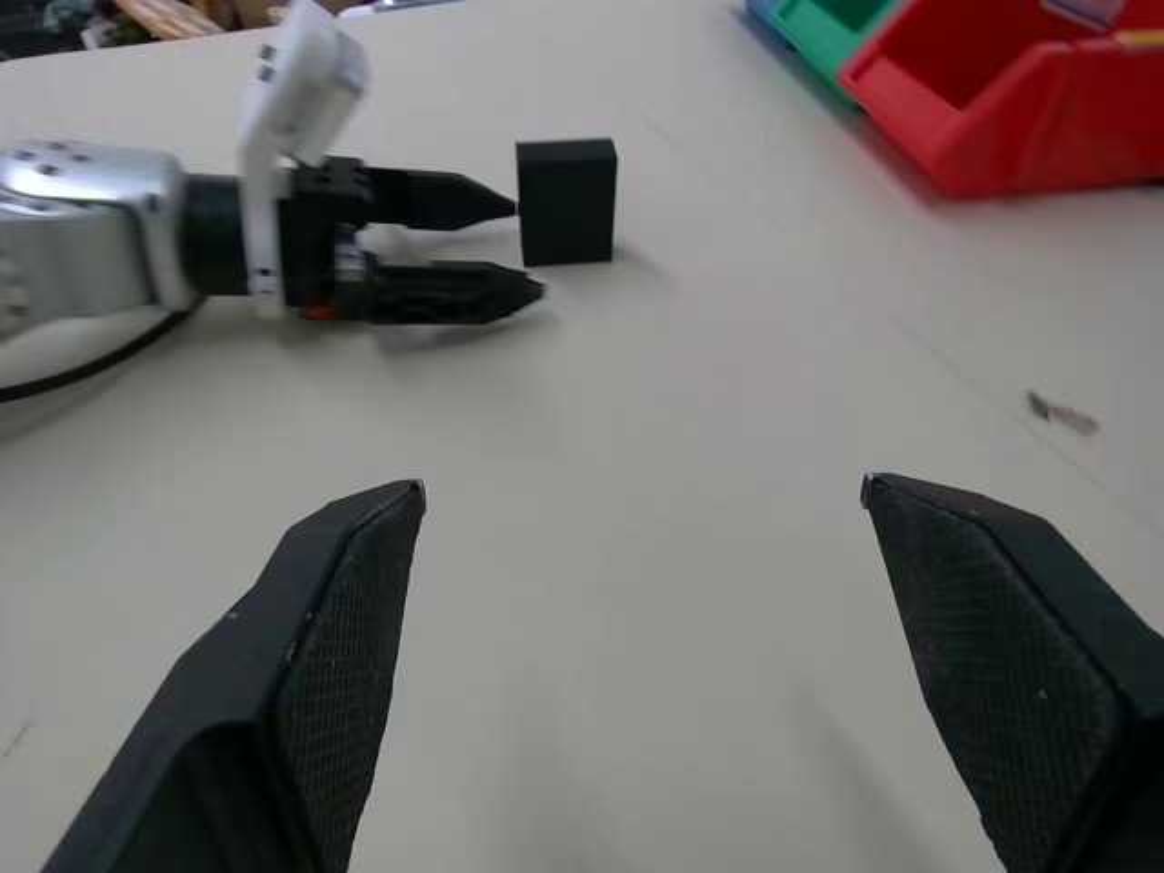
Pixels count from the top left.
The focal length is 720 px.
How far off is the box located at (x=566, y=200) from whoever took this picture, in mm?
about 325 mm
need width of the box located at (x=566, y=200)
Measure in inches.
about 1.7 in
